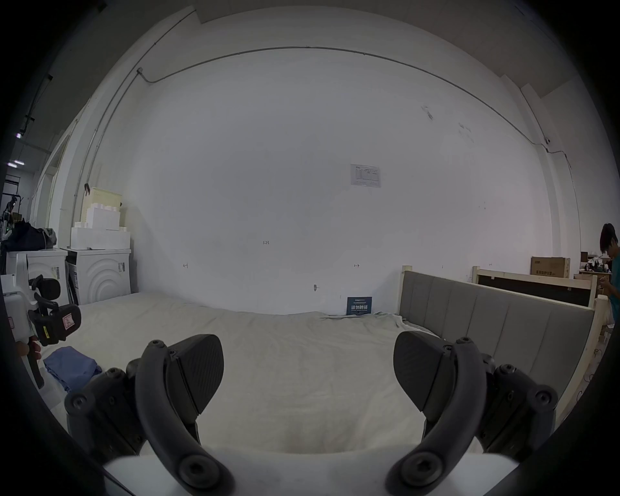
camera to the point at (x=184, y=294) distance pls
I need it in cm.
It's about 118 centimeters away.
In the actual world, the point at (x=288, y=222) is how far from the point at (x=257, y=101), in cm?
Just about 113 centimeters.
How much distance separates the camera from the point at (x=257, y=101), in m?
Its depth is about 1.21 meters.
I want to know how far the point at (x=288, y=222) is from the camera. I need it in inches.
Its depth is about 47 inches.
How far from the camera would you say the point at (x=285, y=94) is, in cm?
Roughly 121 centimeters from the viewpoint.
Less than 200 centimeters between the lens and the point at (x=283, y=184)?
yep
